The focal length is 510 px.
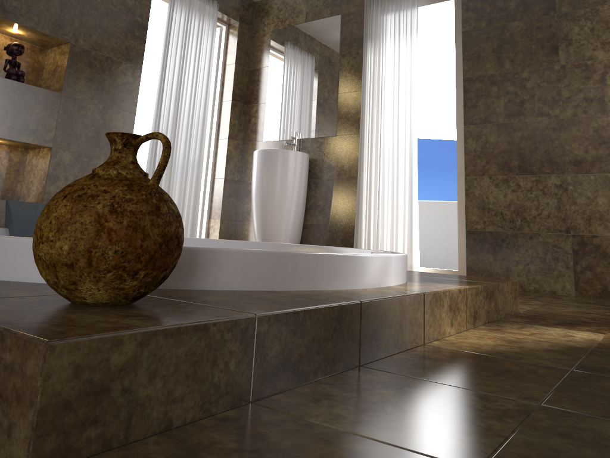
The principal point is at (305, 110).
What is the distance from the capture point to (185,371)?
0.67 metres

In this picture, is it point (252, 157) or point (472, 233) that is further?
point (252, 157)

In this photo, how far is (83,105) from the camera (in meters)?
3.50

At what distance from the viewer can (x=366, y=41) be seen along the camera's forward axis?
4.21 m

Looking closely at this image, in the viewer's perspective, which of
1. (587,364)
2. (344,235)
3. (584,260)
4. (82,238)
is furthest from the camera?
(344,235)

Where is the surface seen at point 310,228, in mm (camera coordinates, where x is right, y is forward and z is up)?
(46, 4155, -948)

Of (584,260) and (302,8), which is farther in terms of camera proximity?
(302,8)

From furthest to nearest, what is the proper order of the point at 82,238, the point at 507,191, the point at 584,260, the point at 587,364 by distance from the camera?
the point at 507,191, the point at 584,260, the point at 587,364, the point at 82,238

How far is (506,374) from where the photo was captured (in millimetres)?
1030

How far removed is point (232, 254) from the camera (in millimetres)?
1122

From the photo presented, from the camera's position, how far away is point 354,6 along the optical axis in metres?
4.42

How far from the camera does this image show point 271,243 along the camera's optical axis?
266 cm

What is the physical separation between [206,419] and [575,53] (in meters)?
3.32

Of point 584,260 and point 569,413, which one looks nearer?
point 569,413

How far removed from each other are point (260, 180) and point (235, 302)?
122 inches

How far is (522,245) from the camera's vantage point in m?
3.23

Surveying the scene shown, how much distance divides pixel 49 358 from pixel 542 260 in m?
3.20

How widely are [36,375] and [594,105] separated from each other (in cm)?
338

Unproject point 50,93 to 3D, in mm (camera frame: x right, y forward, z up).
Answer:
(-1641, 3318, 106)

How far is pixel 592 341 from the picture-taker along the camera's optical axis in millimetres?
1481

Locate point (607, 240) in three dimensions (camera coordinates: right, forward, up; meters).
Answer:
(1.75, 2.98, -0.75)

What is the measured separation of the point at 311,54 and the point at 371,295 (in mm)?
3507

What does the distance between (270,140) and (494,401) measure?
381 cm
